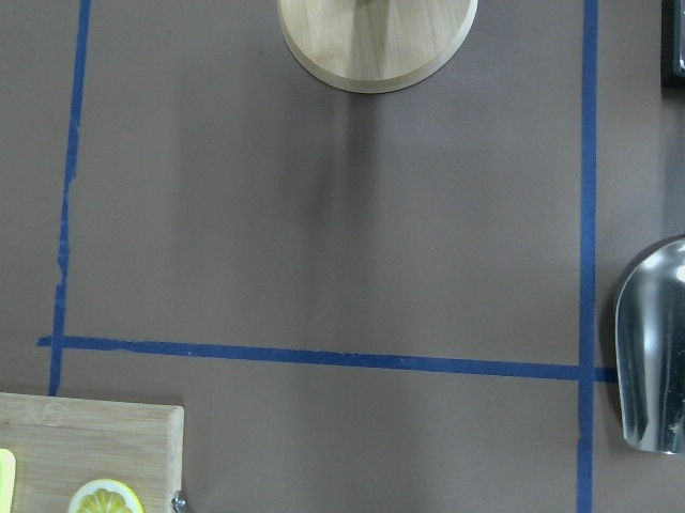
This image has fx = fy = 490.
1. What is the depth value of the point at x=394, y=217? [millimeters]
367
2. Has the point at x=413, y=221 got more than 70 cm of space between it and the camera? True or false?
false
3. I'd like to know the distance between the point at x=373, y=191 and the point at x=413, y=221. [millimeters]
38
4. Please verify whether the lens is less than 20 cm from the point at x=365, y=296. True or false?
false
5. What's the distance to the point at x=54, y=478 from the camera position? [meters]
0.373
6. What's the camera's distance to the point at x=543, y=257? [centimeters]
35.0
